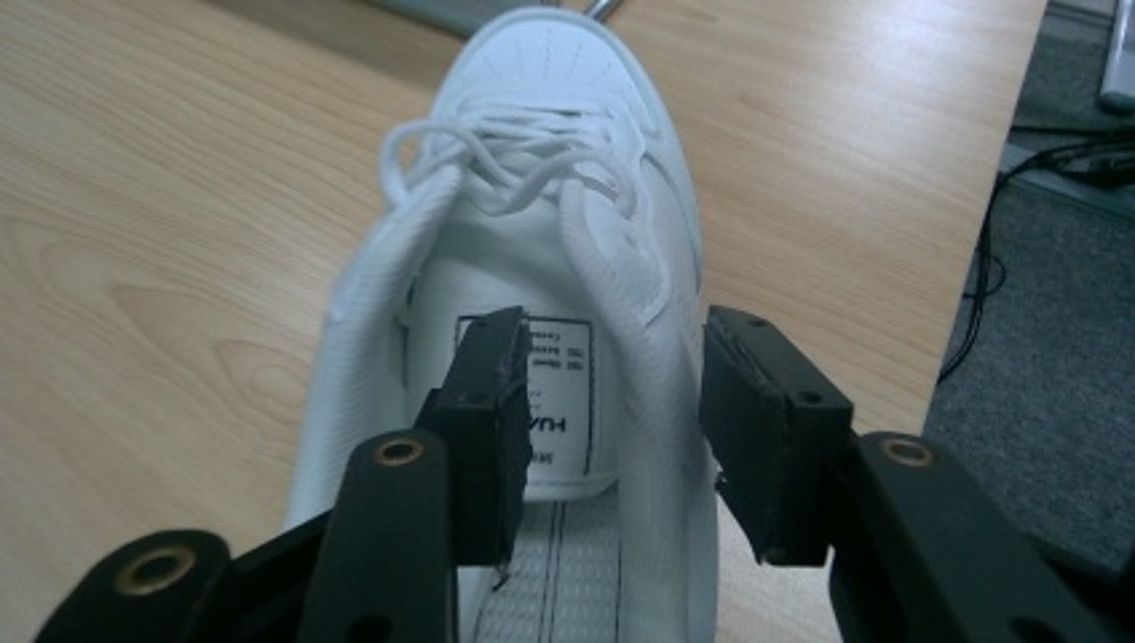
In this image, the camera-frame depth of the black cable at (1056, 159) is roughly forty-three inches.
